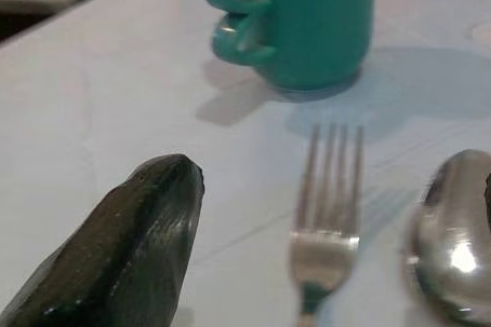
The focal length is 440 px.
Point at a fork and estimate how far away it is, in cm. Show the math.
Location: (324, 237)
Edges: (291, 268), (350, 274)
Size in pixels = √((350 - 291)² + (274 - 268)²) = 59 px
True size ≈ 2.0 cm
Depth = focal length · true size / size in pixels = 440 · 2.0 / 59 = 14.9 cm
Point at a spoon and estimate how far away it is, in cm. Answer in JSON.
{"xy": [452, 258], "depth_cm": 12.9}
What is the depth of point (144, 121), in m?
0.228
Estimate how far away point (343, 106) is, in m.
0.226
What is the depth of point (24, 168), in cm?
20.2
